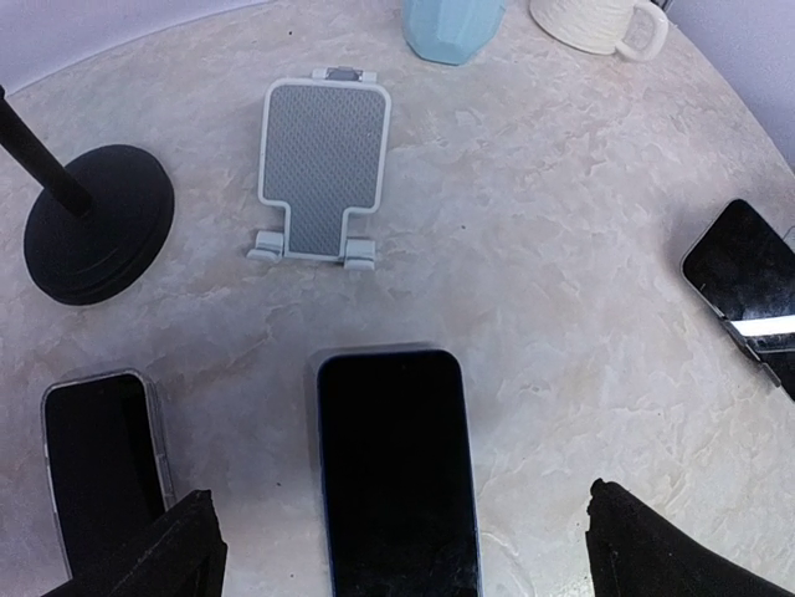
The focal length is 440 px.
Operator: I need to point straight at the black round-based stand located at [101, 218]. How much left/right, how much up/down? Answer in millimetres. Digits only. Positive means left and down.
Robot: (177, -35)
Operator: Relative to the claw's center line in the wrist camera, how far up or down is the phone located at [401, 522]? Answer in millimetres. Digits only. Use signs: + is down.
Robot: 89
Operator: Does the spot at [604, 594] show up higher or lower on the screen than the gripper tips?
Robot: lower
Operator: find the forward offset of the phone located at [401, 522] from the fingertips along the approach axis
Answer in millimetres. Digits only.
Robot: 60
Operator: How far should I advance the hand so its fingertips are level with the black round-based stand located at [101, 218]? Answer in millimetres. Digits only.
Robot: 154
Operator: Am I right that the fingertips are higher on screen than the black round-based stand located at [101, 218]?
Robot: no
